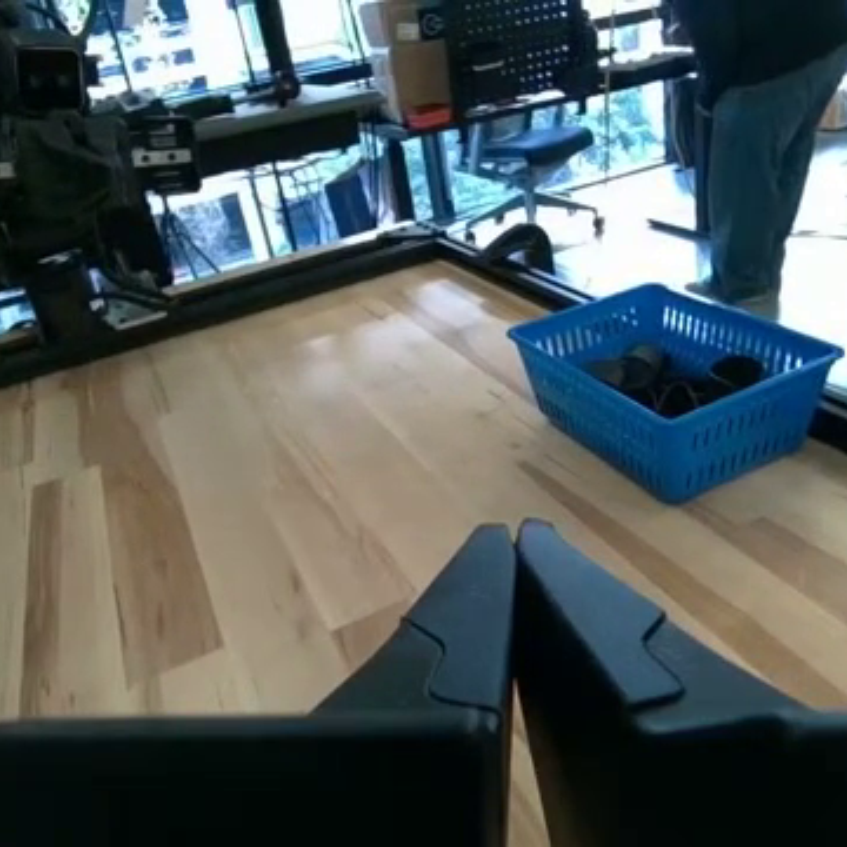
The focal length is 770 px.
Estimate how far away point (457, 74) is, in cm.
226.9
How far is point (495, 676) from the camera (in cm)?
6.3
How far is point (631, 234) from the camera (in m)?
3.525
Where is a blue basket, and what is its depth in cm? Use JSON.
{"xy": [683, 455], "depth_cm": 35.4}
